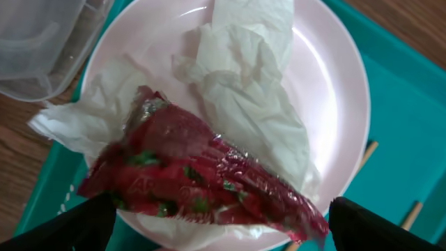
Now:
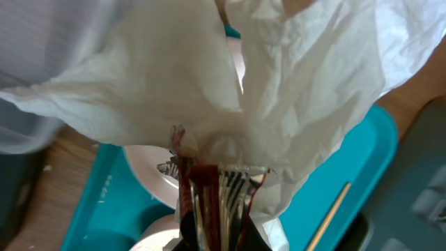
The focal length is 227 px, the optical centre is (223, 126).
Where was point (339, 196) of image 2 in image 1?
[405, 221]
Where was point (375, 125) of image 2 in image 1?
out of view
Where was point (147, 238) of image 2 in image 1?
out of view
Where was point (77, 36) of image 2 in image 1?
out of view
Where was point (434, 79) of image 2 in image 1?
out of view
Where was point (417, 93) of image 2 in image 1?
out of view
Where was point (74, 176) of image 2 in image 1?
[16, 186]
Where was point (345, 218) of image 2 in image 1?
out of view
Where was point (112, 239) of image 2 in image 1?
out of view
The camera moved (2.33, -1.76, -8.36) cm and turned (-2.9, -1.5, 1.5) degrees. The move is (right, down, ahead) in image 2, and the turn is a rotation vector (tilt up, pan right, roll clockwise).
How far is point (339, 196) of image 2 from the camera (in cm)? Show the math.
In image 1: (405, 221)
Lens distortion: small
Without the rotation = (405, 221) rotated by (2.9, 1.5, -1.5) degrees = (414, 205)
Disparity in x = 414 - 339 = 75 px
Pixels from centre = 414 - 223 = 191 px
Depth = (focal length · move right - pixels from centre · move ahead) / disparity = (227 · 2.33 - 191 · (-8.36)) / 75 = (528.91 - (-1596.76)) / 75 = 2125.67 / 75 = 28.3 cm
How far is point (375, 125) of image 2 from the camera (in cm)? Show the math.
In image 1: out of view, so can't triangulate
Depth by eye ≈ 26.6 cm
